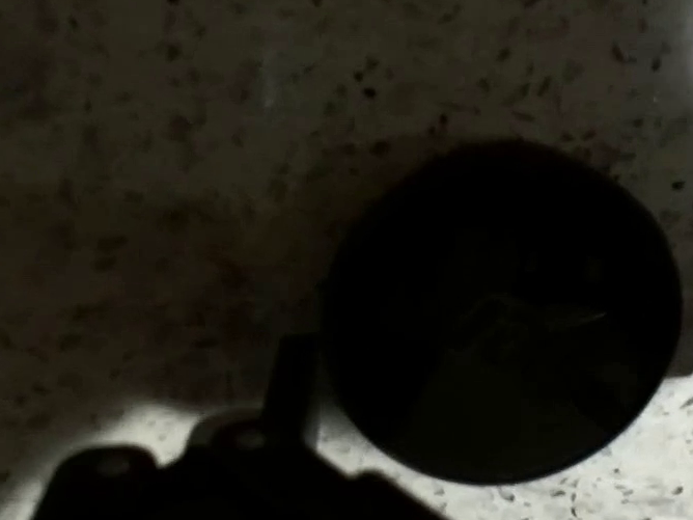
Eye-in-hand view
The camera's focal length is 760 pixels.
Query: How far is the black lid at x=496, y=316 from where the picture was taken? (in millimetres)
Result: Looking through the camera, the black lid at x=496, y=316 is about 157 millimetres away.
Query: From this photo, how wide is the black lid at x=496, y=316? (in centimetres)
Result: To fit around the black lid at x=496, y=316, the fingers should spread 7.5 centimetres.
